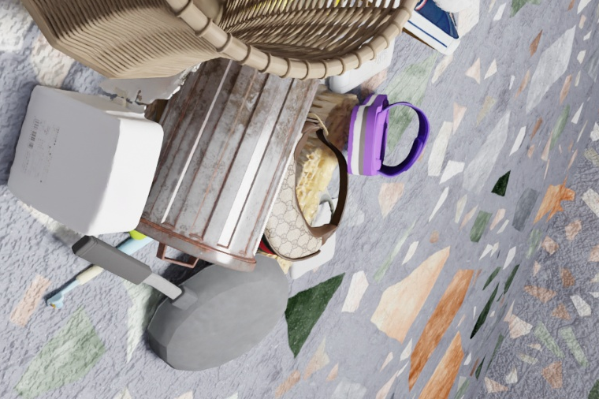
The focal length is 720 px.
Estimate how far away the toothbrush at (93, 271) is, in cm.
71.7
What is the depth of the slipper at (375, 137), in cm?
92.8
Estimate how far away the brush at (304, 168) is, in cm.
90.2
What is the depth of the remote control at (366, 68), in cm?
95.6
